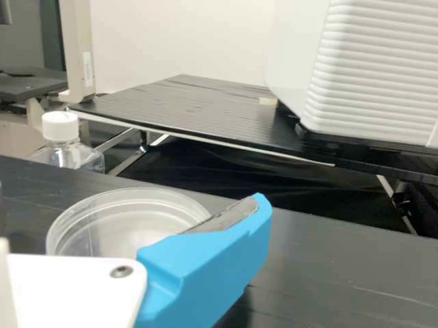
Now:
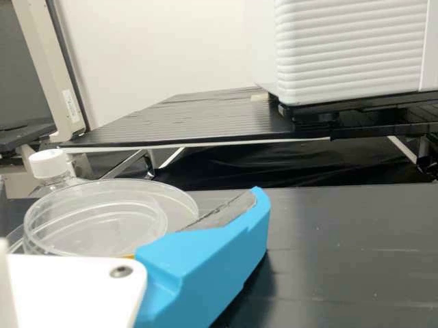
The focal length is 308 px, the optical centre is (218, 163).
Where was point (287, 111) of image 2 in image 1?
[304, 133]
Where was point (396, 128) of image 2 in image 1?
[394, 171]
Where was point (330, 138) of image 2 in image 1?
[334, 165]
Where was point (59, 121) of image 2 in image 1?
[72, 81]
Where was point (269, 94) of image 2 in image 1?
[280, 103]
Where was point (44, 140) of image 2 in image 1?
[52, 96]
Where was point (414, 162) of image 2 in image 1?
[390, 195]
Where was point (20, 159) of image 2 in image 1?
[23, 110]
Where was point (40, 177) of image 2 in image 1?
[49, 138]
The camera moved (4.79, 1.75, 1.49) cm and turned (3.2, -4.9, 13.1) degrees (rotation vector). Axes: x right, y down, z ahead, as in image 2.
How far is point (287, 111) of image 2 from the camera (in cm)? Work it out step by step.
In image 1: (304, 133)
Lens distortion: small
Corrected for the turn = (304, 133) rotated by (-3.2, 4.9, -13.1) degrees = (325, 127)
Shift in x = 325 - 287 = 38 px
Pixels from centre = 325 - 218 = 107 px
Depth = (focal length * move right - pixels from centre * move ahead) / shift = (308 * 4.79 - 107 * 1.49) / 38 = (1475.32 - 159.43) / 38 = 1315.89 / 38 = 34.6 cm
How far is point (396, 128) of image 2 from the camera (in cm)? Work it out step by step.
In image 1: (394, 171)
Lens distortion: small
Corrected for the turn = (394, 171) rotated by (-3.2, 4.9, -13.1) degrees = (430, 144)
Shift in x = 430 - 396 = 34 px
Pixels from centre = 430 - 218 = 212 px
Depth = (focal length * move right - pixels from centre * move ahead) / shift = (308 * 4.79 - 212 * 1.49) / 34 = (1475.32 - 315.88) / 34 = 1159.44 / 34 = 34.1 cm
